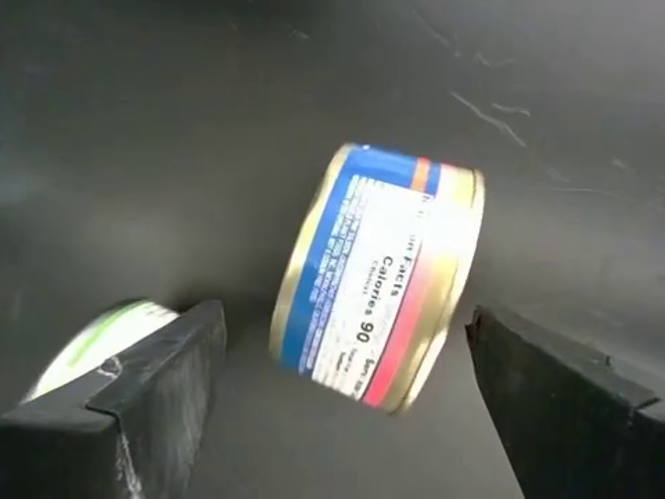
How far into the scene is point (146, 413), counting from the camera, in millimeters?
63 millimeters.
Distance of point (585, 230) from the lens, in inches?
7.7 inches.
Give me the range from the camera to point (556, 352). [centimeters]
7.8 centimeters.
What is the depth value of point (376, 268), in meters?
0.117 meters.
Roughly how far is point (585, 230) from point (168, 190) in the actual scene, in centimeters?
18.4 centimeters.
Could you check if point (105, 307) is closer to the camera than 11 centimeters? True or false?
False.
